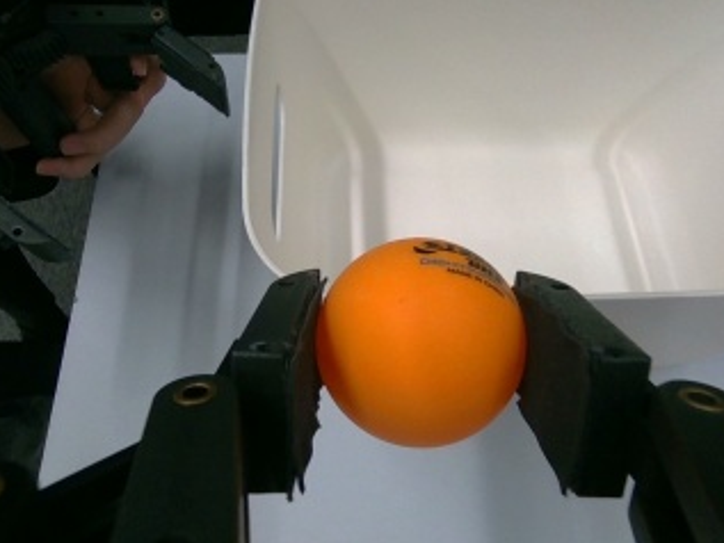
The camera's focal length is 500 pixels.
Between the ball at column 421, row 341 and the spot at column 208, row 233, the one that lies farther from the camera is the spot at column 208, row 233.
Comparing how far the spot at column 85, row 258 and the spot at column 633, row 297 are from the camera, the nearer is the spot at column 633, row 297.
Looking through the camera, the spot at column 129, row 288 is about twelve inches away.
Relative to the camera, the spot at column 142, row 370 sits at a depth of eleven inches.
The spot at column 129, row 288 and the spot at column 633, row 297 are eleven inches apart.
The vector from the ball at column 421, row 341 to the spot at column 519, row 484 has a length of nine inches.
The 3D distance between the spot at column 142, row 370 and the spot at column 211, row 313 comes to two inches.
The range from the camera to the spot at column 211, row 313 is twelve inches.
